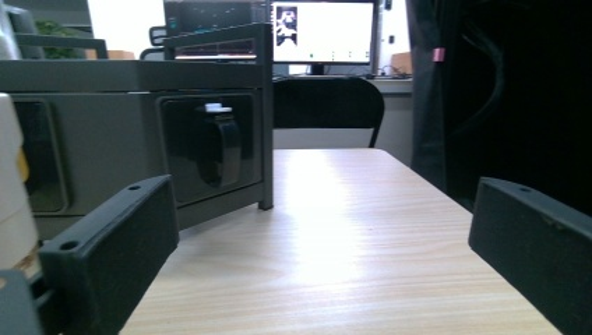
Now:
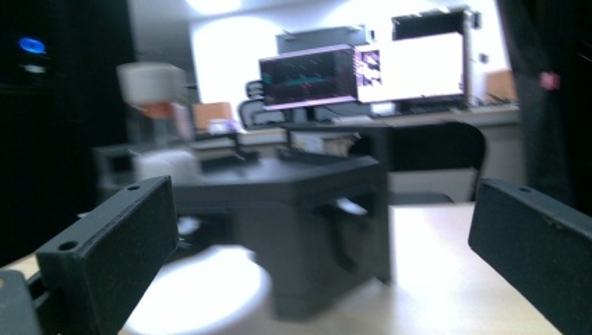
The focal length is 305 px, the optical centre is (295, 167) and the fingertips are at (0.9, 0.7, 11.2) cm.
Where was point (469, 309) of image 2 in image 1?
[352, 226]
